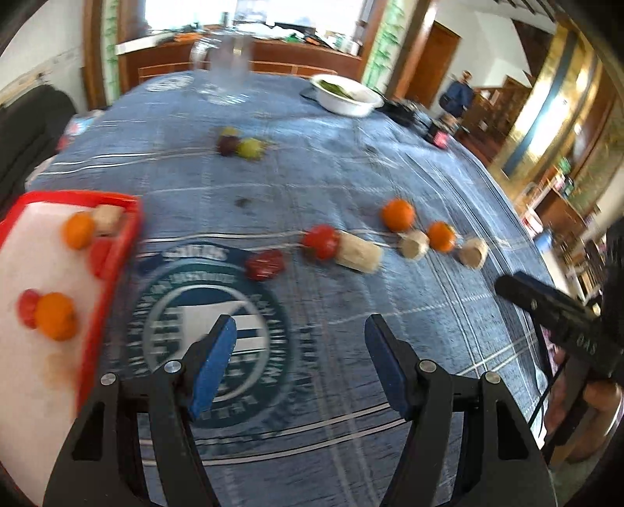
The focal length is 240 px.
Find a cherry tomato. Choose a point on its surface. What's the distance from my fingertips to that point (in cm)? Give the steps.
Where the fingertips would meet: pixel (299, 318), depth ≈ 13.1 cm
Cherry tomato: pixel (321, 240), depth ≈ 18.2 cm
Ahead = object depth - fingertip depth = 18.2 - 13.1 = 5.1 cm
Right of the fingertips ≈ 1.7 cm
Down from the fingertips ≈ -4.6 cm
Straight-line distance = sqrt(ahead^2 + right^2 + down^2) = sqrt(5.1^2 + 1.7^2 + (-4.6)^2) = 7.1 cm
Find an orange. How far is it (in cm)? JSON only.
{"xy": [397, 213], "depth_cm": 22.5}
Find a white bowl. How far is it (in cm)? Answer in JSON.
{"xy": [354, 106], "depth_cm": 38.1}
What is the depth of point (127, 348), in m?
0.122
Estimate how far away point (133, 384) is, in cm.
6.1
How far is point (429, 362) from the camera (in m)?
0.072
